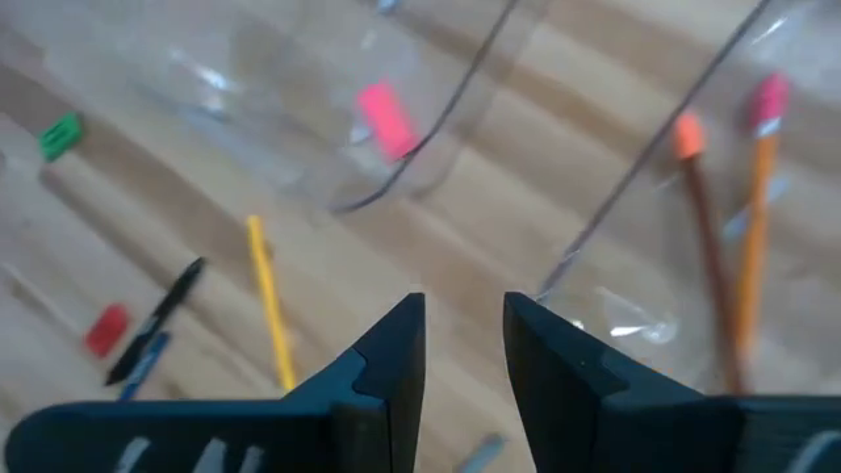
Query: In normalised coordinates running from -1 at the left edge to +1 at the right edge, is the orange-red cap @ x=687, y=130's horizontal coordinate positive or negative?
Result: positive
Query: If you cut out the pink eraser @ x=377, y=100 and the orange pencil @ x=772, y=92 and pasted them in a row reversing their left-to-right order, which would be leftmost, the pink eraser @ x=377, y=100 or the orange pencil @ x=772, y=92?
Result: the orange pencil
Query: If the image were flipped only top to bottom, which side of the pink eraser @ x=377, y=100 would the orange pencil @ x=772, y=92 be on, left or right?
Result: right
